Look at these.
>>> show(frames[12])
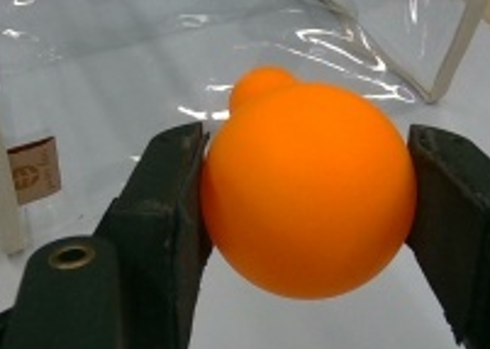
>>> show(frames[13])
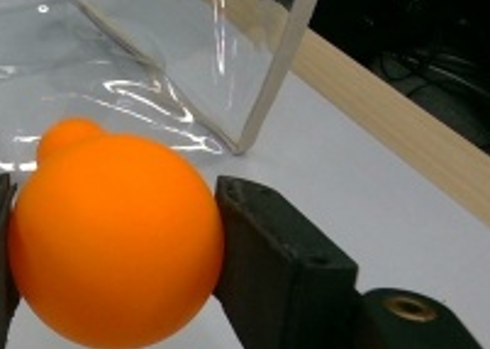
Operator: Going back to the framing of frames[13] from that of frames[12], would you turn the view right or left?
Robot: right
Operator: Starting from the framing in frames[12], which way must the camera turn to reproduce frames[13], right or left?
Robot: right
